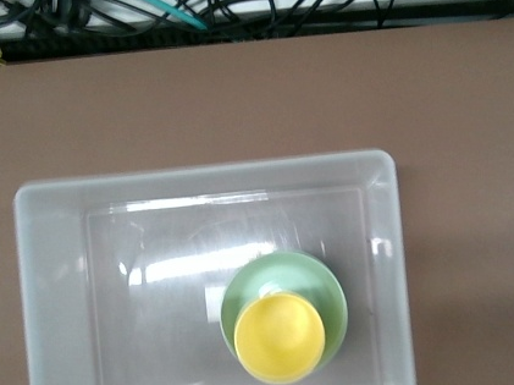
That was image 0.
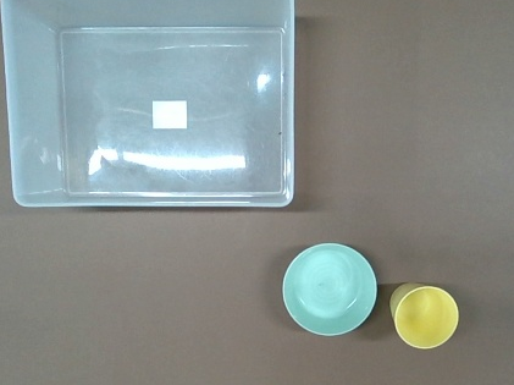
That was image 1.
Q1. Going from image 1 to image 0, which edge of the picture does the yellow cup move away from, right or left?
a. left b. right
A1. b. right

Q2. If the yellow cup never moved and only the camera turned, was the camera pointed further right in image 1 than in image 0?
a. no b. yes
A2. a. no

